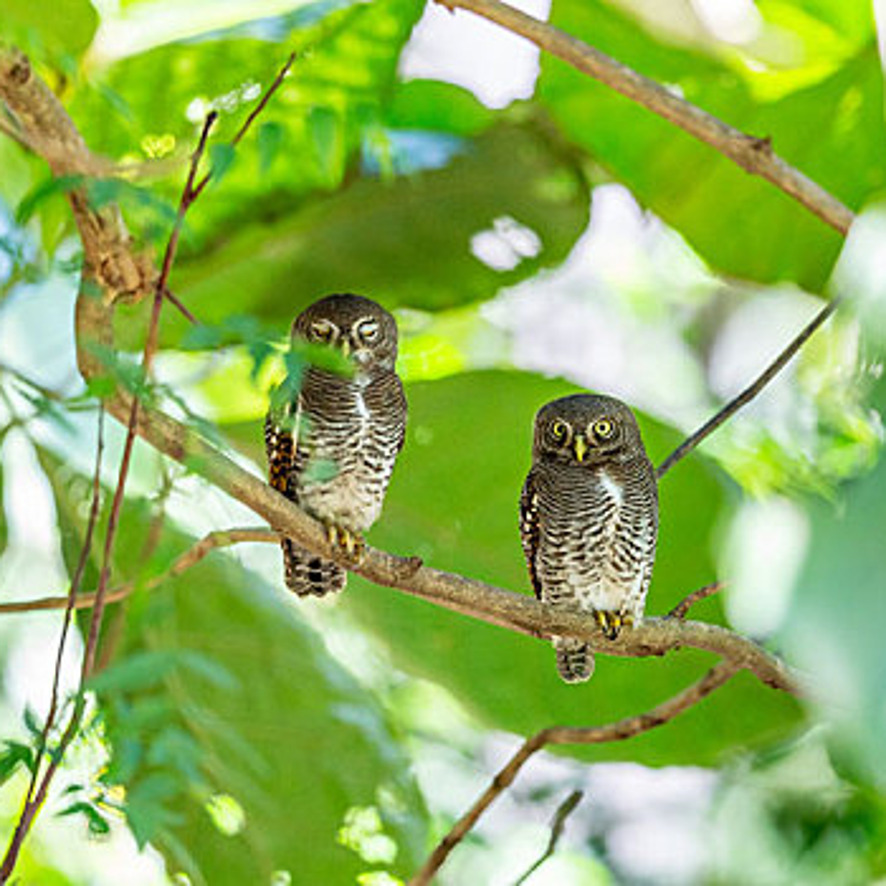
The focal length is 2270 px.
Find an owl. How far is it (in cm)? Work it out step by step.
Location: (337, 434)
Endpoints: (320, 596), (353, 297)
Size in the image = √((353 − 320)² + (596 − 297)²) = 301 px
Physical size ≈ 19.0 cm
Depth = focal length × physical size / size in the image = 2270 × 19.0 / 301 = 143.3 cm
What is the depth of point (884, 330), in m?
0.72
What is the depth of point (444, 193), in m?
1.54
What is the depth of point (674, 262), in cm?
197.2
